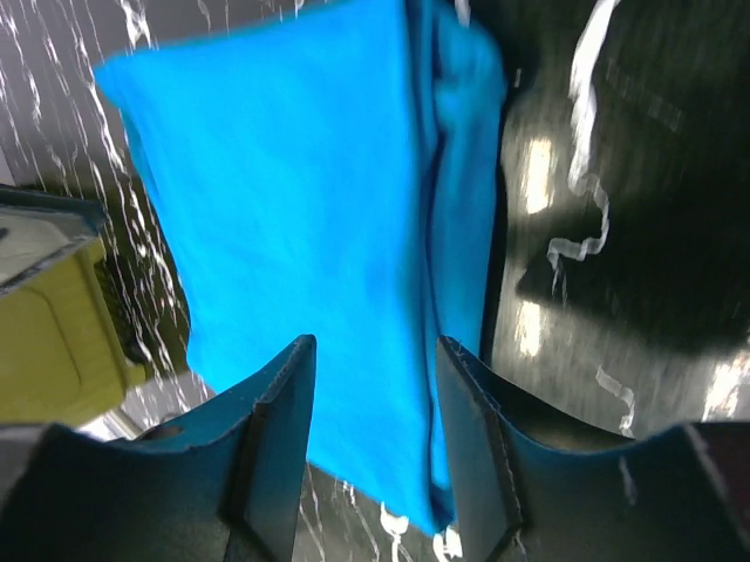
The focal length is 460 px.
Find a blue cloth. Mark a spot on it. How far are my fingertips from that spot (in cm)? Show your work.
Where the fingertips would meet: at (374, 345), depth: about 14.9 cm
Blue cloth: at (313, 152), depth: about 16.2 cm
Forward = object depth - fingertip depth = 16.2 - 14.9 = 1.3 cm
Right of the fingertips: about -2.2 cm
Down from the fingertips: about -6.7 cm
Distance = sqrt(forward^2 + right^2 + down^2) = sqrt(1.3^2 + (-2.2)^2 + (-6.7)^2) = 7.2 cm
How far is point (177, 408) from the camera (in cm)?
48.6
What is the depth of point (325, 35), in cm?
13.9
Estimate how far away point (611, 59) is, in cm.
11.5
